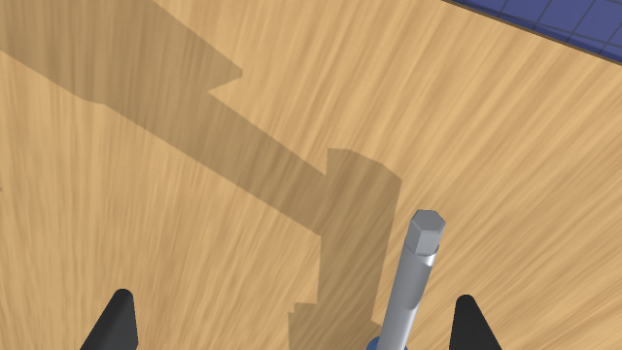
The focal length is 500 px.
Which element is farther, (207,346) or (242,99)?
(207,346)

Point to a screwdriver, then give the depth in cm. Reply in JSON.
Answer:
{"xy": [410, 279], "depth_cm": 15.0}

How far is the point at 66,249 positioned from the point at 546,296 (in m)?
0.170

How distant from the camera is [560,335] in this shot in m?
0.197

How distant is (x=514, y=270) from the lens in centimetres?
16.8

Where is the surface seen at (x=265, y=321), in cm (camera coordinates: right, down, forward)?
(-1.8, 5.9, 20.0)

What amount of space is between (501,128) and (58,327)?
19.3cm

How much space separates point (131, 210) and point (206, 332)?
0.253 feet

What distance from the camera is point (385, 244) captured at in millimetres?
162

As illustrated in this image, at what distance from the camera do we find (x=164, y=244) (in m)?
0.167

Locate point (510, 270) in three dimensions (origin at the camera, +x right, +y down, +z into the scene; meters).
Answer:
(0.068, 0.032, 0.168)

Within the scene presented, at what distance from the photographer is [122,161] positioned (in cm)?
14.1

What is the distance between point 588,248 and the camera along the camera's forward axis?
0.519ft

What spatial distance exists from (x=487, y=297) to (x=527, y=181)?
0.060 m

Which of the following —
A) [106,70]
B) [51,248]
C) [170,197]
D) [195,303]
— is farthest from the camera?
[195,303]

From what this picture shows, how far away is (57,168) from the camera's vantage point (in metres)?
0.144

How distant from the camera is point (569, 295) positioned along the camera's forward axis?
17.7cm

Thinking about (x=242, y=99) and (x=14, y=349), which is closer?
(x=242, y=99)
